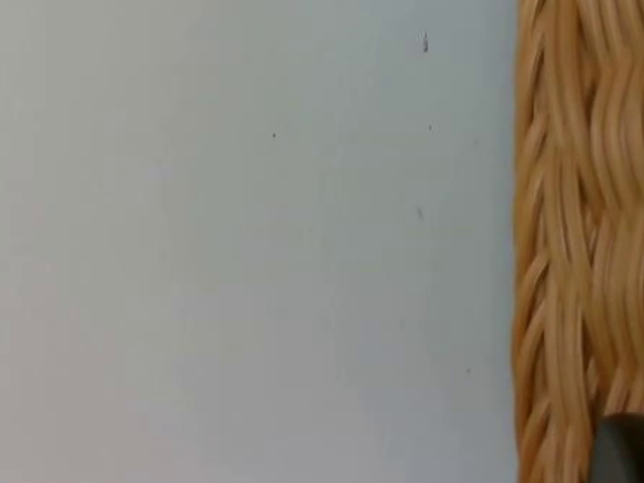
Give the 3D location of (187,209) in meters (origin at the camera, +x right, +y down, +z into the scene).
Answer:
(-0.039, -0.009, 0.260)

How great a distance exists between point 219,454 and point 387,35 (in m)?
0.146

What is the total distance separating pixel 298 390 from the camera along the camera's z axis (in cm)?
27.4

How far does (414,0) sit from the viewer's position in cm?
30.5

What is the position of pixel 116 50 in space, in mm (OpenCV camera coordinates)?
(-58, -54, 253)

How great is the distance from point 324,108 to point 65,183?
0.085 m

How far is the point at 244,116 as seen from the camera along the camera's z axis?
27.1 cm

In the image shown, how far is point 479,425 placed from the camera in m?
0.302

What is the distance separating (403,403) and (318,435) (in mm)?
33

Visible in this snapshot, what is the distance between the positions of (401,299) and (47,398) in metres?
0.115

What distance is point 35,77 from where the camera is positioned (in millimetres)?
242

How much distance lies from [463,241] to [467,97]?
0.169 feet

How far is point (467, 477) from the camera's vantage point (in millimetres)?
298

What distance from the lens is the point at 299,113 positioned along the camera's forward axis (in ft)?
0.921

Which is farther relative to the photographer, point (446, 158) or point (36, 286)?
point (446, 158)

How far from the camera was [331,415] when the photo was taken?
27.9 cm

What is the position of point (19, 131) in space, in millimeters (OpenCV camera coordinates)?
(-80, -29, 239)

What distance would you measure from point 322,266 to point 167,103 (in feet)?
0.227

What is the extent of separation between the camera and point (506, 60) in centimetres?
32.1
